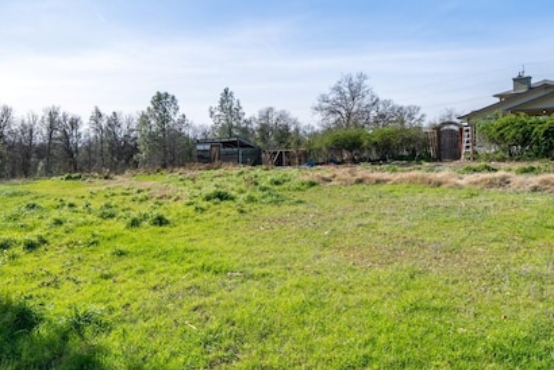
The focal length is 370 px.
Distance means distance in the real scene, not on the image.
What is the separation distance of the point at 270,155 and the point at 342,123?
14.0m

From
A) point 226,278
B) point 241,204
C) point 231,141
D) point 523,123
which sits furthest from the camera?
point 231,141

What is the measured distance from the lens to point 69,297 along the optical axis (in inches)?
179

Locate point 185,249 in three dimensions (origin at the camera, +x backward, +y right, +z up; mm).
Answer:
(-6415, -1604, -1086)

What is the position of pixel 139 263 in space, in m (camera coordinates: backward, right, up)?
(-5.79, -2.18, -1.22)

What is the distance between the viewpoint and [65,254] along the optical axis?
648 centimetres

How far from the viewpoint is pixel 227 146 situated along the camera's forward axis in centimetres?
3512

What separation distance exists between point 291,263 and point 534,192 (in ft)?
27.3

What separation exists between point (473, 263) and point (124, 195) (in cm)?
1326

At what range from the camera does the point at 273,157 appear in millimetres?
32265

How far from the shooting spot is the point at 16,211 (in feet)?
35.1

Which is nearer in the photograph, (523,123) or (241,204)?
(241,204)

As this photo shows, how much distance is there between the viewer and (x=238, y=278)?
499cm

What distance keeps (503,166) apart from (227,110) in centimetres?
3263

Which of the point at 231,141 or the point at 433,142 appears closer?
the point at 433,142

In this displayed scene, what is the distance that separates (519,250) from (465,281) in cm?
161

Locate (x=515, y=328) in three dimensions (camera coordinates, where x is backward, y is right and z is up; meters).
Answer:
(-3.49, 1.99, -1.19)

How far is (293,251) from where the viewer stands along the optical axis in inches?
241

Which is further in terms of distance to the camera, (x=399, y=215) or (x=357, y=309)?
(x=399, y=215)

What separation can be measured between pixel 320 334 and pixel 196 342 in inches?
44.0

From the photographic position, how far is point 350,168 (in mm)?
19632

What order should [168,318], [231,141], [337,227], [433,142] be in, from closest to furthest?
[168,318]
[337,227]
[433,142]
[231,141]

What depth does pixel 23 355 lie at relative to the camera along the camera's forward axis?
322 cm
